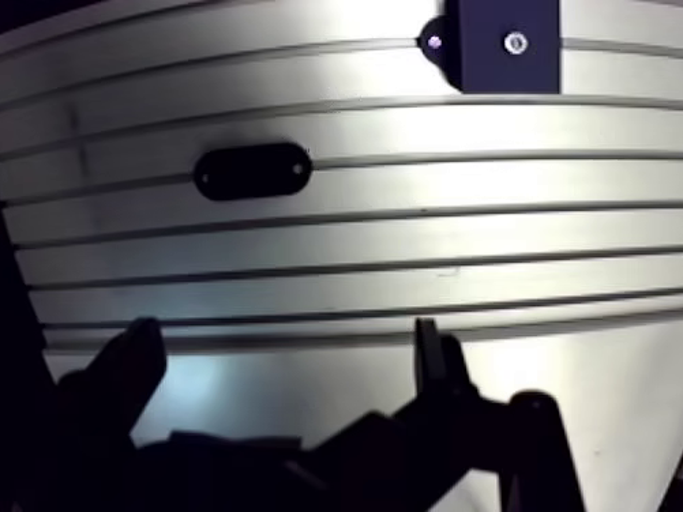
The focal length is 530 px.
> So is the point at x=513, y=238 further from the camera than 20cm, would you say? Return JSON.
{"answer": true}
> So is the point at x=52, y=226 further from the camera than 19cm, would you say? Return JSON.
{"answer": true}
> So is the point at x=419, y=160 further from the camera than 60cm, would you say? Return JSON.
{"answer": false}
> So is the point at x=370, y=93 further from the camera than 100cm, would you say? Return JSON.
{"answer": false}
> So is the point at x=164, y=358 further from the camera than 30cm, would you say? Return JSON.
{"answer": false}
> So is the point at x=462, y=70 further from the camera than 20cm, would you say? Return JSON.
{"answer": true}
> How far away does the point at x=502, y=27 sit from the point where this was shot in cm? Return JSON.
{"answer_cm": 32.6}
